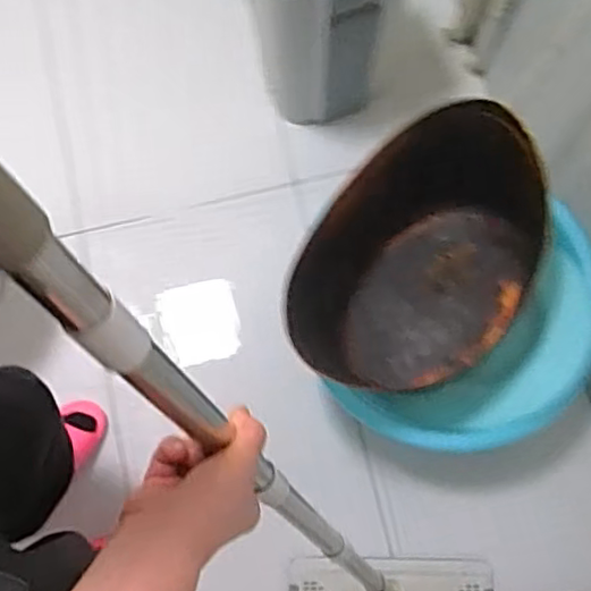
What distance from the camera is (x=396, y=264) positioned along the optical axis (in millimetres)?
1178

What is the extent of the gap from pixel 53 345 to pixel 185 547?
94.5 cm

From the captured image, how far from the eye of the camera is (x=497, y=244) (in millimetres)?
1141

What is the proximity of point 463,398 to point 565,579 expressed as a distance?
355 mm

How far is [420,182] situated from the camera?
3.742 ft

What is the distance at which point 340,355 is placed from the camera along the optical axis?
1152 mm

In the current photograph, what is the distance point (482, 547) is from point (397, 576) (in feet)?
0.52

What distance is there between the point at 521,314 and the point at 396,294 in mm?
198

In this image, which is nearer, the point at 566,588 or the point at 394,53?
the point at 566,588

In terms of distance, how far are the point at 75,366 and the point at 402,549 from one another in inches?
25.40

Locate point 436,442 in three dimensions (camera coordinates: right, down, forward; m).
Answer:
(0.203, 0.213, 1.029)

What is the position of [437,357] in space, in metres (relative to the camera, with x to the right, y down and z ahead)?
(0.220, 0.097, 1.109)

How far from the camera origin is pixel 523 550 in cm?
116.5

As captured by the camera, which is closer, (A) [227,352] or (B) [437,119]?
(B) [437,119]

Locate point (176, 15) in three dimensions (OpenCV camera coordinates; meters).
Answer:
(-0.238, -0.560, 1.438)

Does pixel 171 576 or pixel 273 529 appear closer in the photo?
pixel 171 576

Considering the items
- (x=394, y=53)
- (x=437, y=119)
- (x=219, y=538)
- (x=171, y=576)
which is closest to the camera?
(x=171, y=576)

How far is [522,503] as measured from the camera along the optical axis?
3.915 feet

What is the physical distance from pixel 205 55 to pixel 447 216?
1.916 feet

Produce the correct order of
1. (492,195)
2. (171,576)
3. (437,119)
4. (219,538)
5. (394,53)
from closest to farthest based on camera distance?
(171,576) < (219,538) < (437,119) < (492,195) < (394,53)

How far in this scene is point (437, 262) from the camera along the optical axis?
3.812 ft

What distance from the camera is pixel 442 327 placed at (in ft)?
3.70

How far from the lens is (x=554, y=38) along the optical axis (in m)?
0.84
